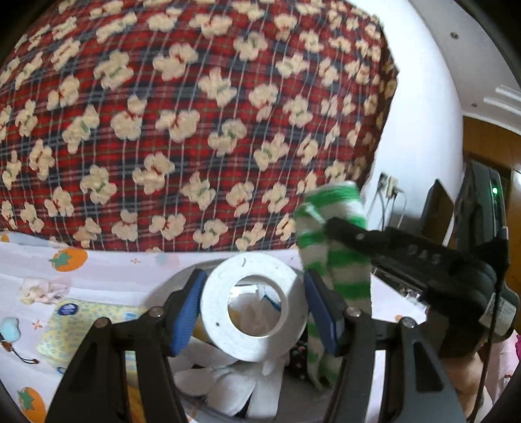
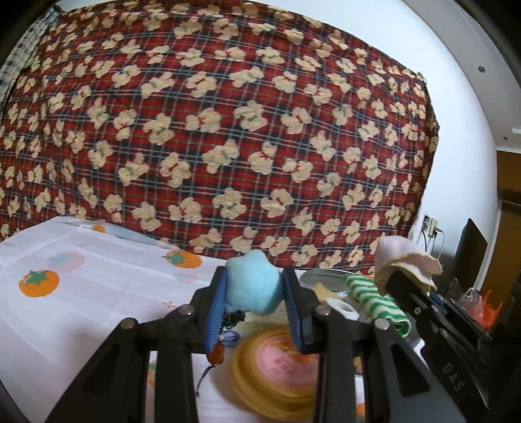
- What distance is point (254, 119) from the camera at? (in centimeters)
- 40.9 centimeters.
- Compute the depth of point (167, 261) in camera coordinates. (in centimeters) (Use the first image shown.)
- 37.9 centimeters.
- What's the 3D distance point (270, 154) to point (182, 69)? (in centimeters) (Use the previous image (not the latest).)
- 25.1 centimeters.
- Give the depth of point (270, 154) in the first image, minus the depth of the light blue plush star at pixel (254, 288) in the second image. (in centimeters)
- 29.5 centimeters.
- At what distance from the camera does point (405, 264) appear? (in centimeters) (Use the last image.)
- 10.2 centimeters.
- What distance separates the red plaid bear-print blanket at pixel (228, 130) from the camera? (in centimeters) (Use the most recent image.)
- 40.6 centimeters.
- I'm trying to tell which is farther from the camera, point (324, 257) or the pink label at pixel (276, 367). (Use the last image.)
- Point (324, 257).
